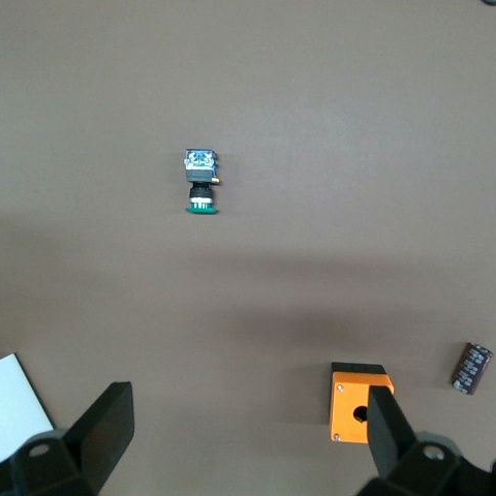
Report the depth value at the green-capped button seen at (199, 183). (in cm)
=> 49.9 cm
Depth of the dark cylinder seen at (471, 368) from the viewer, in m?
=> 0.512 m
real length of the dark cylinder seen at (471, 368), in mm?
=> 65 mm
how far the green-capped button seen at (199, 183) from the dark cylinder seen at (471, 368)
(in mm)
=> 420 mm
